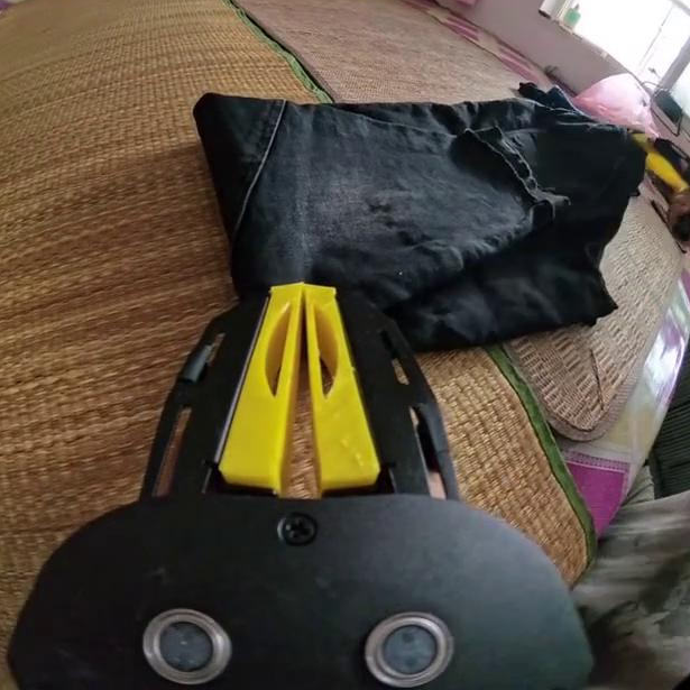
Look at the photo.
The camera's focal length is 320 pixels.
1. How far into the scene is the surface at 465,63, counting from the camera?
About 91.8cm
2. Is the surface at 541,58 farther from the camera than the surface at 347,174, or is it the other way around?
The surface at 541,58
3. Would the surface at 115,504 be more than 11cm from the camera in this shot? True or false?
True
